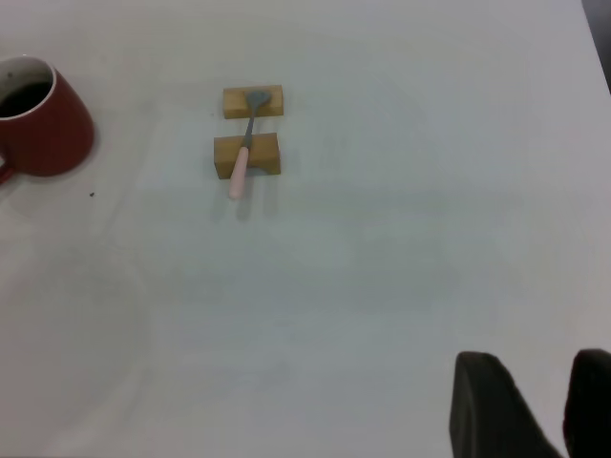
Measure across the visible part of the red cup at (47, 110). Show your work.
Real span ~ 10.5 cm
Opposite edges: (47, 62), (47, 176)
Span in the image = 176 - 62 = 114 px
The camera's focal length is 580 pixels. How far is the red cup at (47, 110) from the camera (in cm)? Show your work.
Depth = focal length * real span / span in the image = 580 * 10.5 / 114 = 53.4 cm
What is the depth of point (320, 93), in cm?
60.9
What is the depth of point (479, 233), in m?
0.523
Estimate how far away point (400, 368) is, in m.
0.467
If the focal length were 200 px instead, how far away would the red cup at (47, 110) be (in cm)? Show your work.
Depth = focal length * real span / span in the image = 200 * 10.5 / 114 = 18.4 cm
